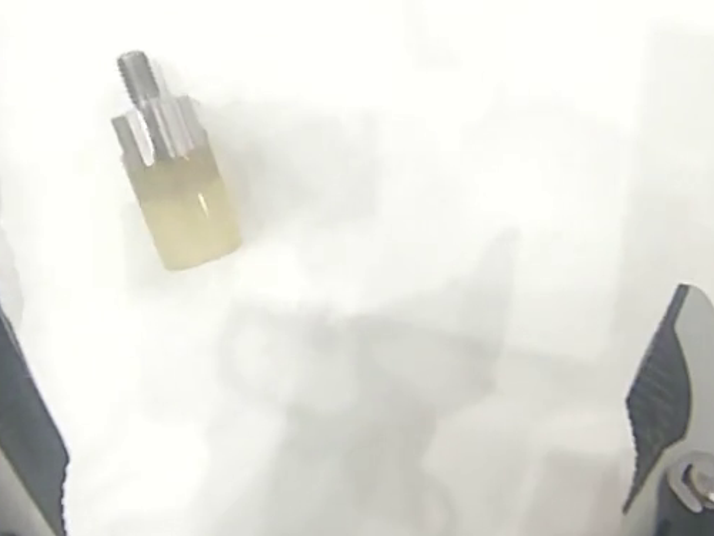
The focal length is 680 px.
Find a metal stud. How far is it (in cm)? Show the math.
Location: (174, 184)
Opposite edges: (128, 53), (209, 262)
Span in the image = √((209 - 128)² + (262 - 53)²) = 224 px
Physical span ≈ 6.3 cm
Depth = focal length × physical span / span in the image = 680 × 6.3 / 224 = 19.1 cm
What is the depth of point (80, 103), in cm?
20.1
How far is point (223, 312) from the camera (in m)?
0.22
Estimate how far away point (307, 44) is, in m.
0.21
